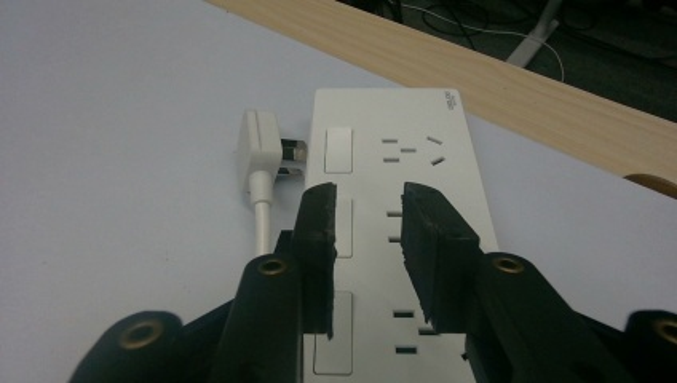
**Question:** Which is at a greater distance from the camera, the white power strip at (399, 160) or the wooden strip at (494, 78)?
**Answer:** wooden strip

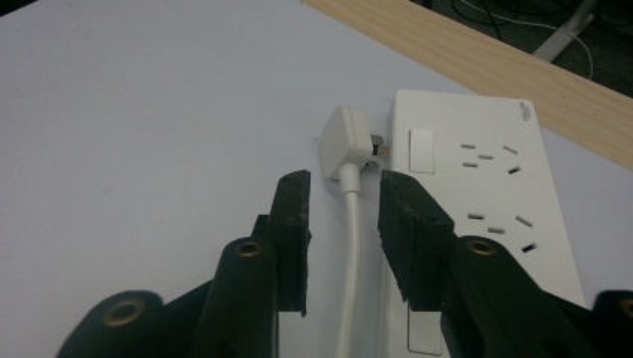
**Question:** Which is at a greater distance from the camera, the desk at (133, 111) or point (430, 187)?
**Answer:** desk at (133, 111)

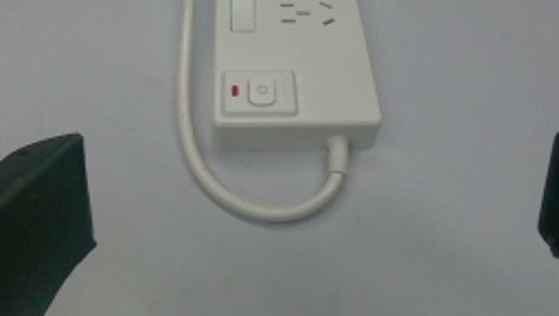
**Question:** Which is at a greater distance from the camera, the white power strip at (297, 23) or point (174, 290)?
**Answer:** white power strip at (297, 23)

